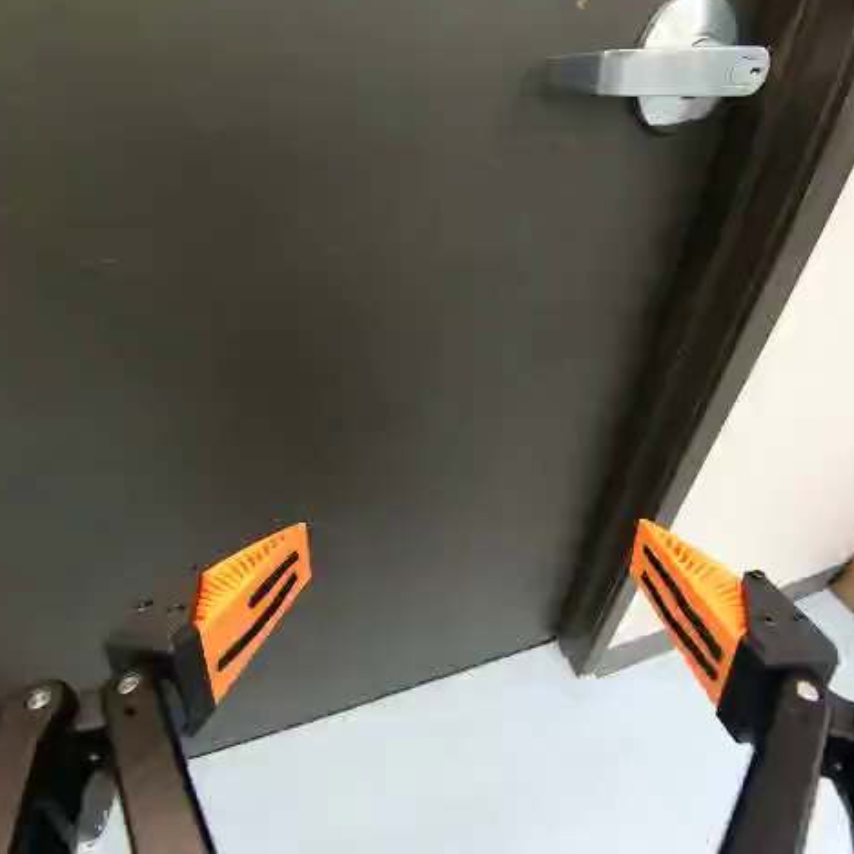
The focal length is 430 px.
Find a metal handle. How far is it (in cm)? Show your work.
Pixel: (696, 71)
Endpoints: (550, 71), (767, 71)
Apparent span = 767 - 550 = 217 px
Actual span: about 13.8 cm
Distance = focal length * actual span / apparent span = 430 * 13.8 / 217 = 27.3 cm
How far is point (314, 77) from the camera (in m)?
0.262
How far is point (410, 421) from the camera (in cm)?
45.5
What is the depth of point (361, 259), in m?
0.338
